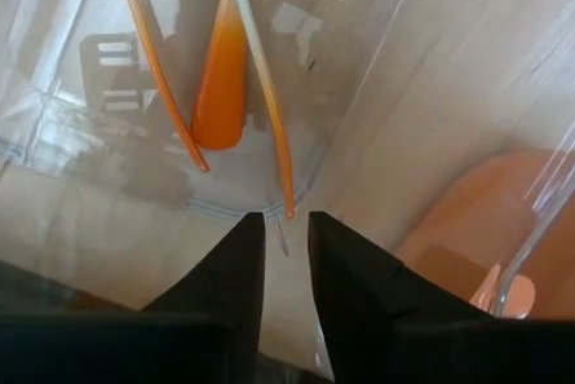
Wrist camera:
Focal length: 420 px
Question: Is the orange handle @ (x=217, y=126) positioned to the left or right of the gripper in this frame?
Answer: Should be left.

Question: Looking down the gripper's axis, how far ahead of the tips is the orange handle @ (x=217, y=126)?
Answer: About 0.042 m.

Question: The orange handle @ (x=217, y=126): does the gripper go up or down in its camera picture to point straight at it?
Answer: Up, toward the orange handle @ (x=217, y=126).

